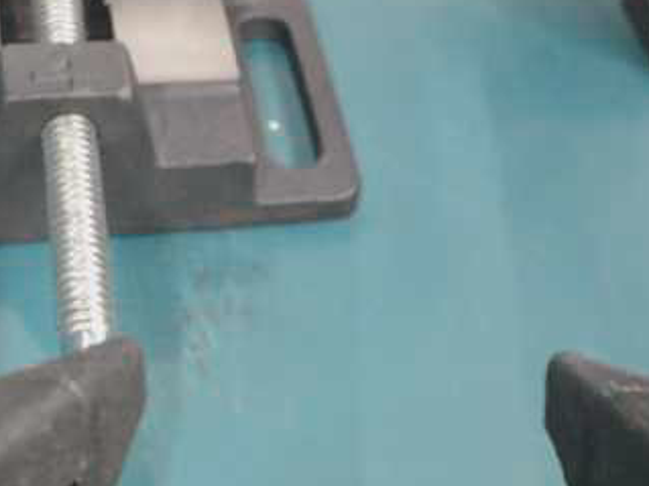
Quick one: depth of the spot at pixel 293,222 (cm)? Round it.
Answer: Close to 39 cm.
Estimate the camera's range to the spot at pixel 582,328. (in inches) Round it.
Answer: Looks like 15 in.
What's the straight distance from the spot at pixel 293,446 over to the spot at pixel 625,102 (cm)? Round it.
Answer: ~18 cm
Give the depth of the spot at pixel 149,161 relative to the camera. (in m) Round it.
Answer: The camera is 0.36 m from the spot at pixel 149,161.
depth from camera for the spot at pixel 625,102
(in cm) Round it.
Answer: The depth is 44 cm.
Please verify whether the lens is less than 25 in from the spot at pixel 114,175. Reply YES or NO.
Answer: YES
